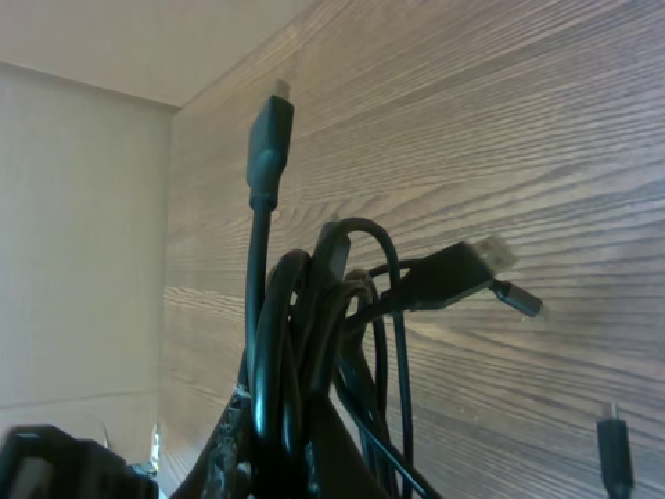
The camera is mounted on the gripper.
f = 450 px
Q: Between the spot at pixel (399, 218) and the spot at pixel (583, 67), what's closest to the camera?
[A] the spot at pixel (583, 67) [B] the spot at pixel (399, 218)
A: [A]
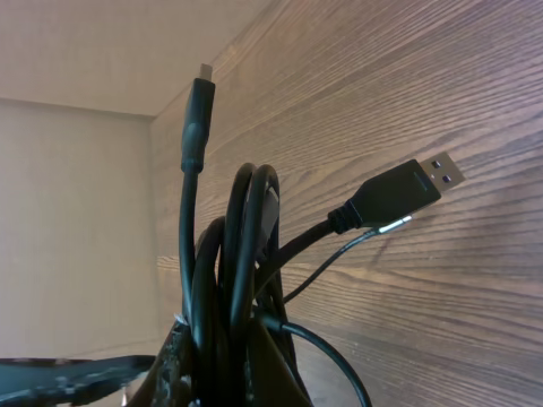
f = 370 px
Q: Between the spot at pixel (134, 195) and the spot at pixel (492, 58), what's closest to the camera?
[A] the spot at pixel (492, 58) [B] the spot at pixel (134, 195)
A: [A]
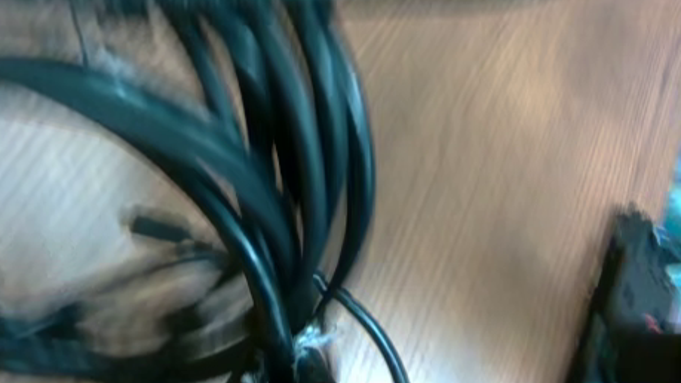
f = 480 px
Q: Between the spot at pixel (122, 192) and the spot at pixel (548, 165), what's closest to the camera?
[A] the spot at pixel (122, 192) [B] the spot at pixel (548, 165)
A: [A]
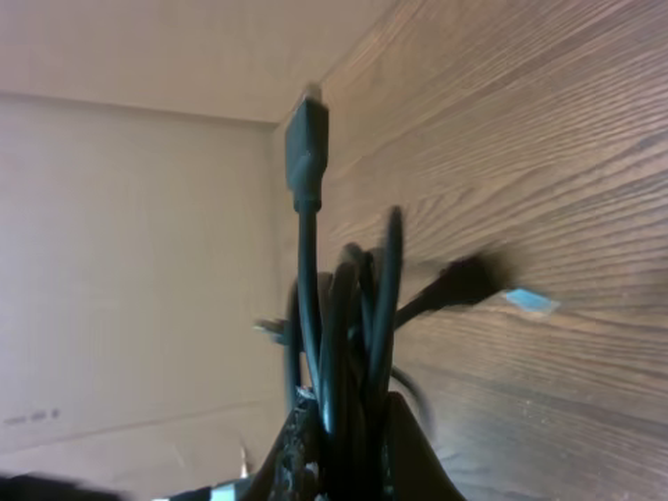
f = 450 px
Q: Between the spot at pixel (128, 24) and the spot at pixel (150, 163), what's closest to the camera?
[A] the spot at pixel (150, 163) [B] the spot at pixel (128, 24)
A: [B]
